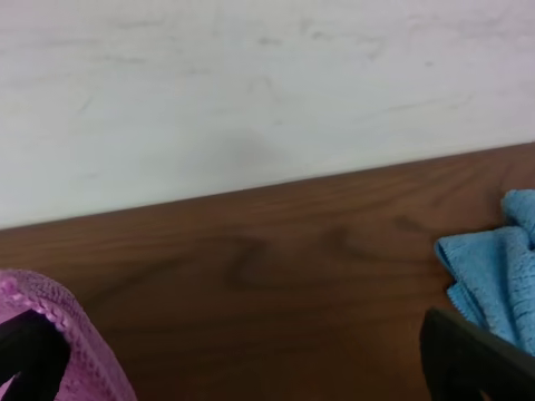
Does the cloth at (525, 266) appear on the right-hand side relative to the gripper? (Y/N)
Y.
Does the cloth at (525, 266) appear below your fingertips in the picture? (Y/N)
N.
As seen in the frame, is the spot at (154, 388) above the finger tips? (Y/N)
N.
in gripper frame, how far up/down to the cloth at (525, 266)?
8.5 centimeters down.
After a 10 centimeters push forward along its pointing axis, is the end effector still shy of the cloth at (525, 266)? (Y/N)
Y.
